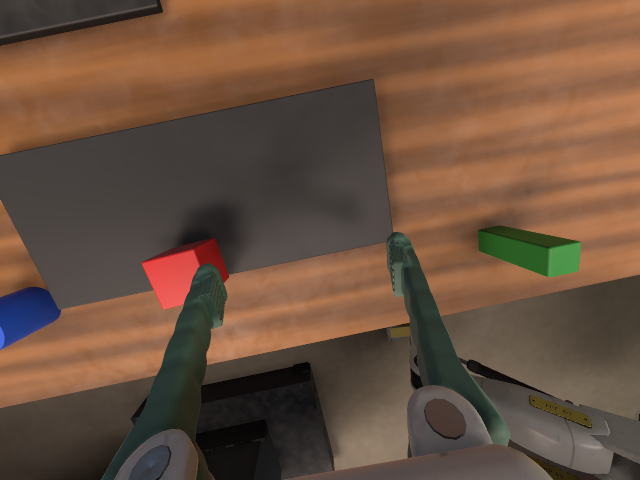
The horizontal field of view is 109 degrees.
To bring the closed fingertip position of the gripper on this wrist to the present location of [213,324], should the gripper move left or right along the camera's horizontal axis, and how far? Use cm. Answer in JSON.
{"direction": "left", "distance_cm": 5.5}

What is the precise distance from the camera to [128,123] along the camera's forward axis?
243 mm

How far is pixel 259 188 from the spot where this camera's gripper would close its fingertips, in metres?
0.115

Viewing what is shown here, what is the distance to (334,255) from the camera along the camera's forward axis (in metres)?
0.289

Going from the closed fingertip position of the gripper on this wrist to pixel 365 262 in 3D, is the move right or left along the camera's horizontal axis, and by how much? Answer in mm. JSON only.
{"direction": "right", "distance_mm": 70}

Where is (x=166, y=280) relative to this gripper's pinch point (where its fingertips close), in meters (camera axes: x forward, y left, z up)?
(0.035, 0.131, -0.018)

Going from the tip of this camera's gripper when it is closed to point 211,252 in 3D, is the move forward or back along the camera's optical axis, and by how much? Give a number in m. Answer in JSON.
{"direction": "forward", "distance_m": 0.061}

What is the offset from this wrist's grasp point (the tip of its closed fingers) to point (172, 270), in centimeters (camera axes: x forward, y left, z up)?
(3.3, 12.4, -0.8)

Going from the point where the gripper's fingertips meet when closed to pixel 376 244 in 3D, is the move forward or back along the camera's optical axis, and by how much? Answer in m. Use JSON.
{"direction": "forward", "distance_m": 0.113}

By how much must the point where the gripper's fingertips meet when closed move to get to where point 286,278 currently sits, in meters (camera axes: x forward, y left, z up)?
(0.118, 0.032, -0.030)

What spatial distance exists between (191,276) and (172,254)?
0.026 m

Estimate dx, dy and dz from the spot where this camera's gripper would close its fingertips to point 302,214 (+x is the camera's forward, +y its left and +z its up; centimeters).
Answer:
(7.7, 0.8, 4.8)

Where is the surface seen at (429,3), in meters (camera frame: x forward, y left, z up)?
(0.232, -0.112, 0.242)

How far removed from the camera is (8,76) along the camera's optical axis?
0.229 metres

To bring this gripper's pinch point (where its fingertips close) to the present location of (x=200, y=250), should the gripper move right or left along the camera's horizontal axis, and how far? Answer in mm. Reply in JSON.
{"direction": "left", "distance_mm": 102}

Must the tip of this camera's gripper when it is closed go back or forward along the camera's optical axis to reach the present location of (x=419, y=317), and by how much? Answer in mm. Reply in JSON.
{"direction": "back", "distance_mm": 79}

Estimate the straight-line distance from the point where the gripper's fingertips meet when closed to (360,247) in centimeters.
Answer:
13.0

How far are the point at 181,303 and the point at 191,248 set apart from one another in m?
0.055

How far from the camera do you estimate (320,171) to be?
243 millimetres

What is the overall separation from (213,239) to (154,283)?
67mm
